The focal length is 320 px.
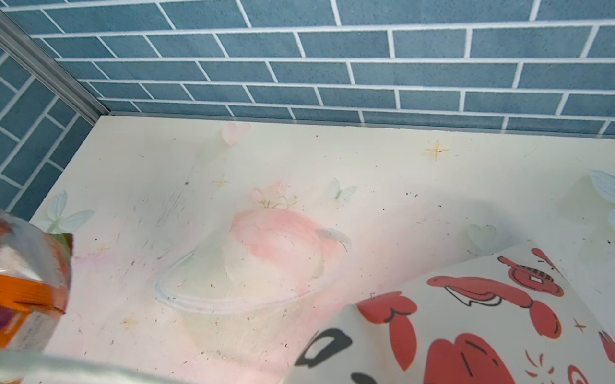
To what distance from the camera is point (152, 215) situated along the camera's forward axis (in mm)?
552

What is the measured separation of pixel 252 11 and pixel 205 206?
0.844 ft

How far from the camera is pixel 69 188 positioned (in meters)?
0.66

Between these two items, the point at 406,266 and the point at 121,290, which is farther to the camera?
the point at 121,290

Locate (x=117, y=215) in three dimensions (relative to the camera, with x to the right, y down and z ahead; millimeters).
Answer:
(-292, 41, 577)

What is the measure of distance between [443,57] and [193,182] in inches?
16.06

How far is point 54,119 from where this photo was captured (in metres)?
0.73

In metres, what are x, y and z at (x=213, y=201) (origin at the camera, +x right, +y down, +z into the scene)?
(-0.136, 0.017, 0.527)

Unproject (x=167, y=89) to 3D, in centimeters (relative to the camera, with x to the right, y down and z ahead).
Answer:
(-23.9, -16.3, 66.2)

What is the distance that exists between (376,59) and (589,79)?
0.841ft

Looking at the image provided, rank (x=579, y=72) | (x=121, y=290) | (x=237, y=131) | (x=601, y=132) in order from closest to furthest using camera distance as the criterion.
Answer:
(x=579, y=72) < (x=601, y=132) < (x=121, y=290) < (x=237, y=131)

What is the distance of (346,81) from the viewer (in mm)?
489

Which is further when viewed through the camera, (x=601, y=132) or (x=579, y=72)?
(x=601, y=132)

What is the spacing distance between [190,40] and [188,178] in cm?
18.8

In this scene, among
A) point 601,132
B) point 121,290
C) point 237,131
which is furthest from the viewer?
point 237,131

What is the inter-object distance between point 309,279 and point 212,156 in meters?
0.28

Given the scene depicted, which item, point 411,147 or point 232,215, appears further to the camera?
point 232,215

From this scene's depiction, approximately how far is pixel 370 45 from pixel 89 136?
57.0 cm

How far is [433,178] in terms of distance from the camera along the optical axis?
1.382 ft

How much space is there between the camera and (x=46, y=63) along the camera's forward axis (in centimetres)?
70.2

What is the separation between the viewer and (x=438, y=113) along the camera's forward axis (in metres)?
0.47

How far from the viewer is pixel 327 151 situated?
50.7 cm

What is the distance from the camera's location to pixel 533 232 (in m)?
0.34
